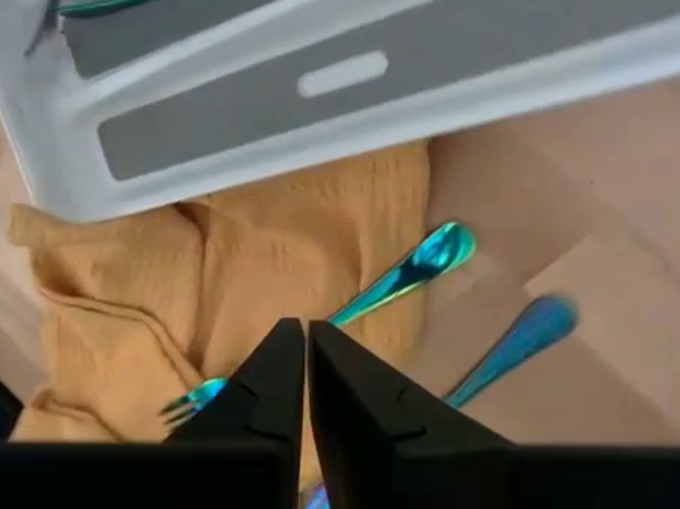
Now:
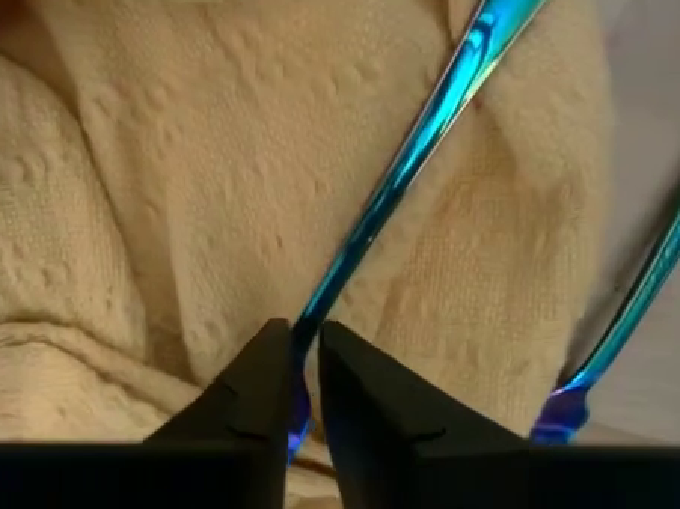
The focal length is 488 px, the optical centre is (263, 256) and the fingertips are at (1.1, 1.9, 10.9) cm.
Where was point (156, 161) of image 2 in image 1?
[227, 273]
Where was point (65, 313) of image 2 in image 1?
[160, 317]
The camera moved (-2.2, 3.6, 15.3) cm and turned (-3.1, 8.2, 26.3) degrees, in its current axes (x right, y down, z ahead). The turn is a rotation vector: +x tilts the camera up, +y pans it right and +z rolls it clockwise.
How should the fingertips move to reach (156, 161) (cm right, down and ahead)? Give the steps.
Match in image 1: (227, 273)
Lens distortion: small
With the camera's turn undone = (227, 273) rotated by (3.1, -8.2, -26.3) degrees = (164, 278)
Shift in y = 278 − 161 = 117 px
Pixels from centre = 278 − 256 = 22 px
Depth = (focal length × move down − pixels from centre × move ahead) / shift = (488 × 3.6 − 22 × 15.3) / 117 = (1756.8 − 336.6) / 117 = 1420.2 / 117 = 12.1 cm
Right of the camera = (x − centre x) × depth / focal length = (156 − 263) × 12.1 / 488 = -2.7 cm
Down from the camera = (y − centre y) × depth / focal length = (161 − 256) × 12.1 / 488 = -2.4 cm
Offset = (right, down, depth) − fingertips = (-2.7, -2.4, 12.1) − (1.1, 1.9, 10.9) = (-3.8, -4.3, 1.2) cm
Is that point where the fingertips would close? no
